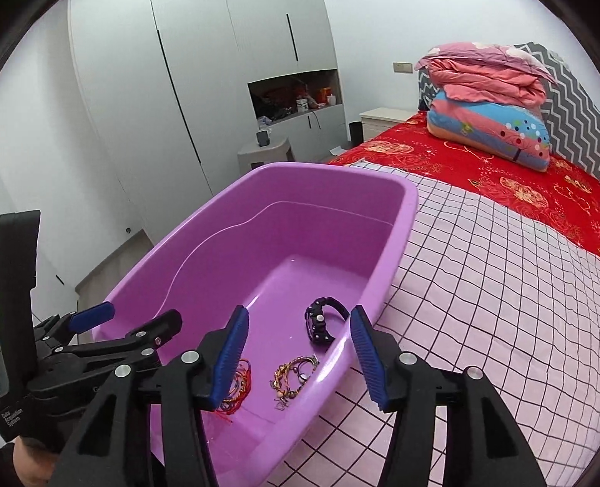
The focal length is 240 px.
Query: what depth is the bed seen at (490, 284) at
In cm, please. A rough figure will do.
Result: 32 centimeters, roughly.
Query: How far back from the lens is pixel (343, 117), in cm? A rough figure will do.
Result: I'd say 211 centimeters.
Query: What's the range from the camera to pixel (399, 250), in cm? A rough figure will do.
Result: I'd say 18 centimeters.
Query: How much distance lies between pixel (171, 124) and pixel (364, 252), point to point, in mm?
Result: Somewhere around 1362 millimeters.
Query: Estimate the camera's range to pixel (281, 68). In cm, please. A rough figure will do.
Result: Somewhere near 143 centimeters.
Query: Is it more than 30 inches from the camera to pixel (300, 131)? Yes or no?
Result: Yes
